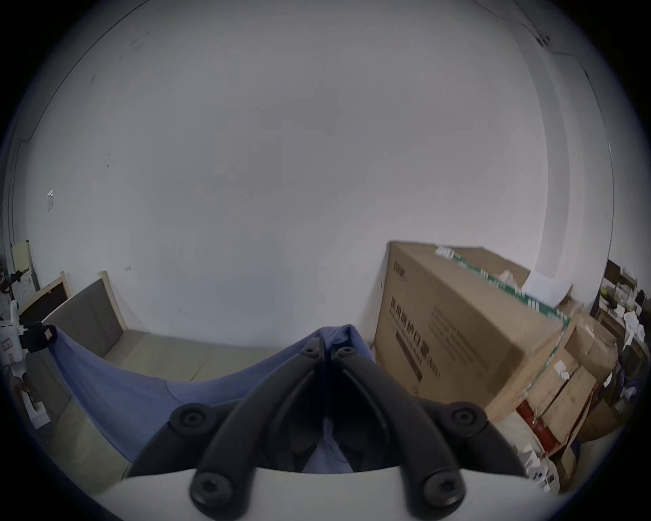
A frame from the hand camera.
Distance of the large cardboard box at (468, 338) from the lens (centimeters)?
30 centimeters
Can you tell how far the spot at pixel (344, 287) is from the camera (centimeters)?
78 centimeters
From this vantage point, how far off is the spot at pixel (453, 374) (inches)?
13 inches
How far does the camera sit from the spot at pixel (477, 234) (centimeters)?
76 centimeters
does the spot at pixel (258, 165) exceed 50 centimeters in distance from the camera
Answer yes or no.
yes
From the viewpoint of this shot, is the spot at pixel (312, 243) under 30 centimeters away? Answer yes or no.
no
